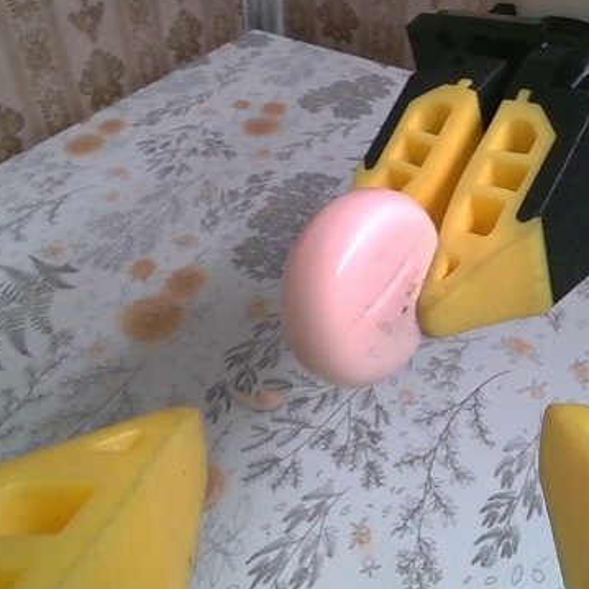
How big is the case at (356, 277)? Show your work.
Physical span ≈ 4.6 cm
Opposite edges: (339, 383), (372, 189)
Span in pixels = sqrt((372 - 339)^2 + (383 - 189)^2) = 197 px
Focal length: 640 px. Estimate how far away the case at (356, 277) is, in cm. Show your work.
Depth = focal length * physical span / span in pixels = 640 * 4.6 / 197 = 14.9 cm
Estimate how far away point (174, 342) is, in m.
0.455
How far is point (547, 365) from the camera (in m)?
0.449
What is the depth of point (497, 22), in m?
0.198
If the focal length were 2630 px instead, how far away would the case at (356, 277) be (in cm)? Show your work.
Depth = focal length * physical span / span in pixels = 2630 * 4.6 / 197 = 61.4 cm
